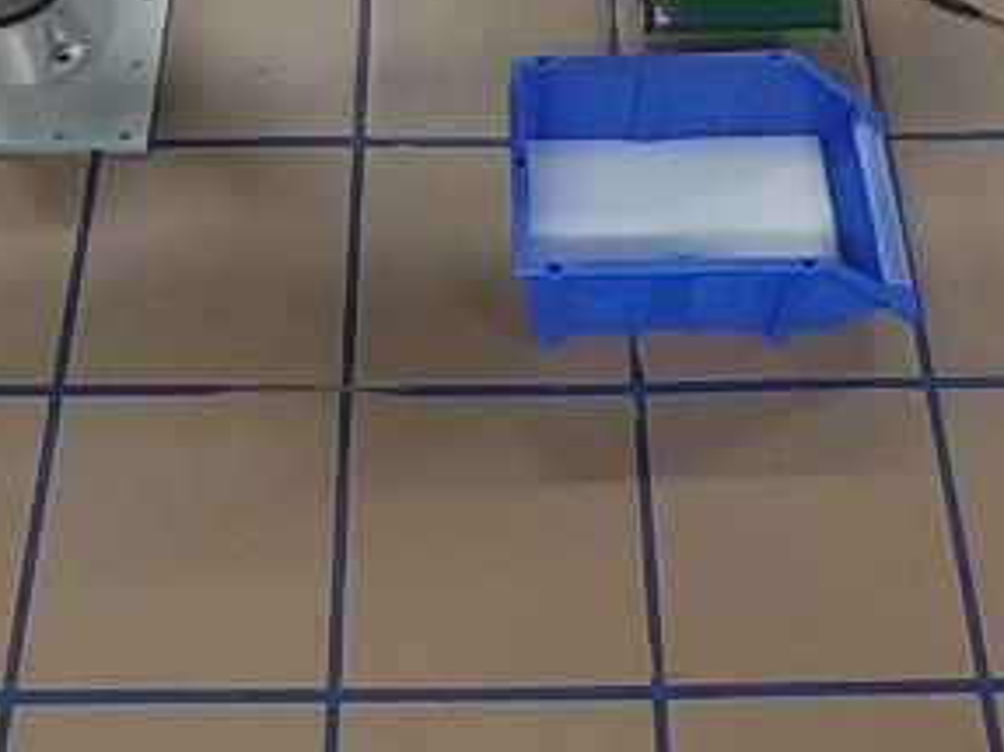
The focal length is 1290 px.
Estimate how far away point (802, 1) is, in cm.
117.1
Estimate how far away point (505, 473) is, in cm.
102.7
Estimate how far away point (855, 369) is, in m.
1.063
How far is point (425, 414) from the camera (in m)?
1.054
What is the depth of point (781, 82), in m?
1.087
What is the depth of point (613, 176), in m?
1.124
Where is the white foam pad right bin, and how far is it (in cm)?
(613, 197), 111.6 cm
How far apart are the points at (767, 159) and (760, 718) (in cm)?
45.8
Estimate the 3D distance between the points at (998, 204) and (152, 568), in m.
0.778
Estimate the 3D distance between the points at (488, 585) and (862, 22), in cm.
64.2
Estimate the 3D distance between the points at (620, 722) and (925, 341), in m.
0.403
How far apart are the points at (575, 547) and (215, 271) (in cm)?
38.6
